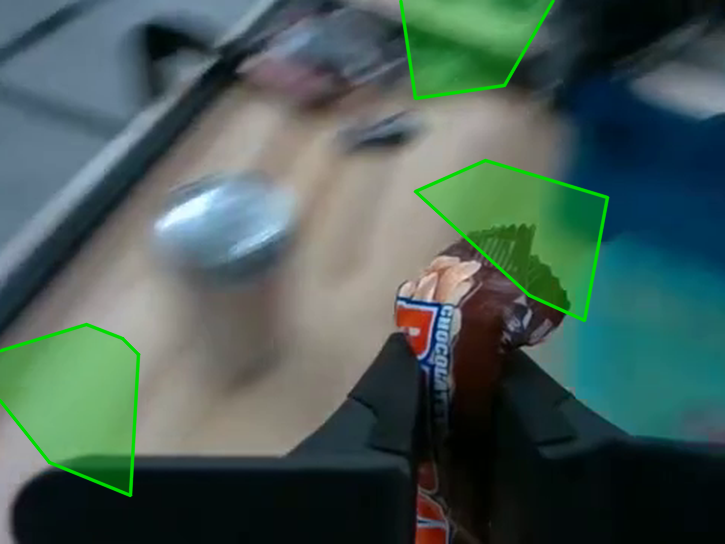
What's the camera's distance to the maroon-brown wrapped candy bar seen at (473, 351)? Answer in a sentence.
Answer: From where the picture was taken, the maroon-brown wrapped candy bar seen at (473, 351) is about 8.1 cm away.
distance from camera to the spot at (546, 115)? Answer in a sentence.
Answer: The camera sees the spot at (546, 115) at a depth of 54.5 cm.
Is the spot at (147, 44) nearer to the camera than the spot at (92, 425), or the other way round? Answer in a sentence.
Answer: Of the two, the spot at (92, 425) and the spot at (147, 44), the one nearest the camera is the spot at (92, 425).
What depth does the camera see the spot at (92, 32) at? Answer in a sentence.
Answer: The estimated depth of the spot at (92, 32) from the camera is 201.5 cm.
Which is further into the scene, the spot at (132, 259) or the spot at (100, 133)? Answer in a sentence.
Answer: Comparing the spot at (132, 259) with the spot at (100, 133), the object at greater depth is the spot at (100, 133).
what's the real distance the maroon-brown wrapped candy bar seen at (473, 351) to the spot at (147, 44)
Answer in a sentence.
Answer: The straight-line distance between the maroon-brown wrapped candy bar seen at (473, 351) and the spot at (147, 44) is 50.8 cm.
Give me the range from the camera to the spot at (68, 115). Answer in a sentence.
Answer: The range from the camera to the spot at (68, 115) is 170.9 cm.
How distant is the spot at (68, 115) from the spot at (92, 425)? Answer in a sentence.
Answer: The straight-line distance between the spot at (92, 425) and the spot at (68, 115) is 175.6 cm.
